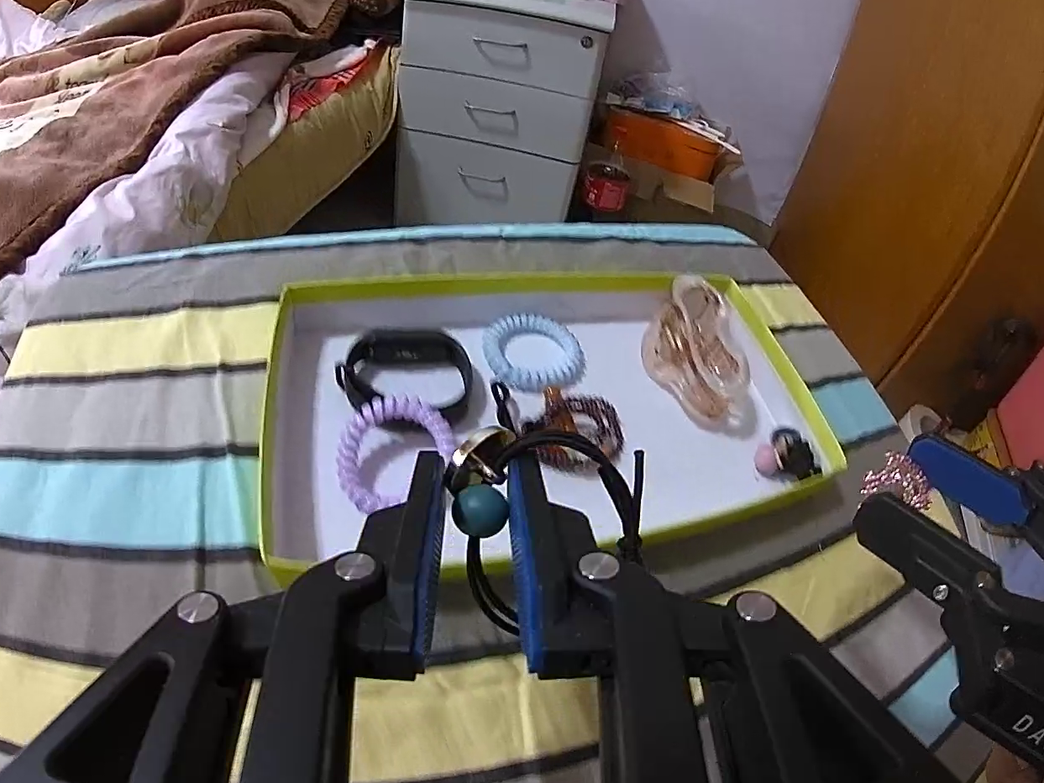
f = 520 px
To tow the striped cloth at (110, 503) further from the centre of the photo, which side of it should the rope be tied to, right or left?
left
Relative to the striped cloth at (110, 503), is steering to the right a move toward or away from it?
away from
